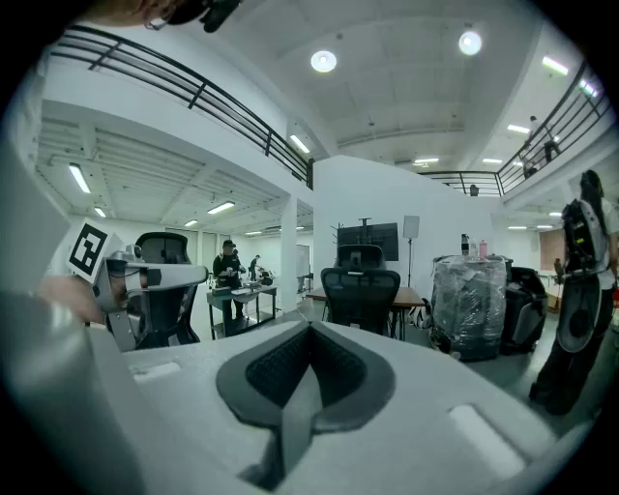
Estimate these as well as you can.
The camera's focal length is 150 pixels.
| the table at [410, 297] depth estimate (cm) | 104.2 |
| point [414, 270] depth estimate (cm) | 230.6 |
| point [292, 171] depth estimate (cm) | 317.6 |
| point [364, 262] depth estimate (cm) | 85.6 |
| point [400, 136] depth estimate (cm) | 452.9 |
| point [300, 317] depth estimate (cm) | 245.5 |
